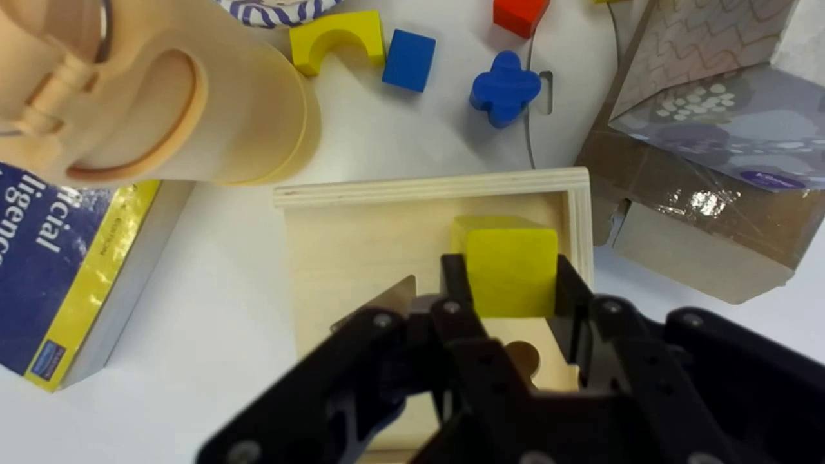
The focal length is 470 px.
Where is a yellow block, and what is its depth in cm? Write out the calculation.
Location: (512, 273)
Edge pixels: (466, 266), (556, 266)
Span in the image = 556 - 466 = 90 px
Physical span: about 2.9 cm
Distance from the camera = focal length * physical span / span in the image = 470 * 2.9 / 90 = 15.1 cm
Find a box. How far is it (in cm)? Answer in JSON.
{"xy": [348, 245], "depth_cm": 21.2}
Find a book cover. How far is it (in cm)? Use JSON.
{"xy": [55, 271], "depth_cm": 30.6}
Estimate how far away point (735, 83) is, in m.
0.18
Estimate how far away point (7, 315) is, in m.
0.31
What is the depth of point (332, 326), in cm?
21.6
